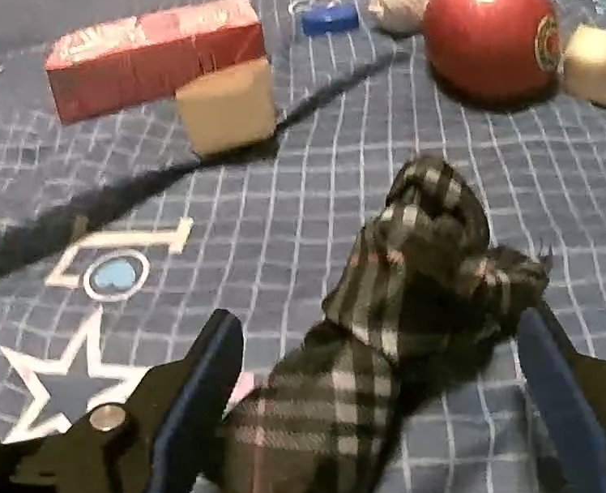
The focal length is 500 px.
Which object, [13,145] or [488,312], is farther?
[13,145]

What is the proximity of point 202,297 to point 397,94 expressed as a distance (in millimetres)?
156

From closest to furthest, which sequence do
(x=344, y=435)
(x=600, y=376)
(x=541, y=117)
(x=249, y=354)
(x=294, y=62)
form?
(x=600, y=376) < (x=344, y=435) < (x=249, y=354) < (x=541, y=117) < (x=294, y=62)

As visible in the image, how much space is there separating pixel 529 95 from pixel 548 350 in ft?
0.660

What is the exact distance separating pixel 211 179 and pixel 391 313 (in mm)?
134

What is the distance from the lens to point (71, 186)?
0.218 m

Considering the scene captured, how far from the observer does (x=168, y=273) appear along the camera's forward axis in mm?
193

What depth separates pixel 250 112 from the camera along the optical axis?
219 millimetres

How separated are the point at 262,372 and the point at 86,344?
0.066 metres

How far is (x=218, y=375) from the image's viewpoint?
0.102 meters

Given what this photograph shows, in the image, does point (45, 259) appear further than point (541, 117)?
No

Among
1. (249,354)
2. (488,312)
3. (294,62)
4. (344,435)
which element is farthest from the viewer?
(294,62)

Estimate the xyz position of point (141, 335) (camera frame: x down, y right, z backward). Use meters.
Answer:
(0.031, -0.056, -0.164)

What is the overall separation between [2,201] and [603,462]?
27.7 cm

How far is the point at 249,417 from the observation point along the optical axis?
11.3 centimetres

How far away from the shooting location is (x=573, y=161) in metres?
0.210

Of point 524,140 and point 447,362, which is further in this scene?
point 524,140

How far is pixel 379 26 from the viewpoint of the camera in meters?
0.312

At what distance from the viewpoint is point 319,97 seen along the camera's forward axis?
0.262 m

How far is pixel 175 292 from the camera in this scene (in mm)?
185

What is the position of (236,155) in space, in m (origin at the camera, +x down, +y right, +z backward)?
(-0.043, -0.033, -0.238)

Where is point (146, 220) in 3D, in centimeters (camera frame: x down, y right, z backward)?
(-1.0, -7.1, -21.5)

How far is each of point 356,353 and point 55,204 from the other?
0.159 m
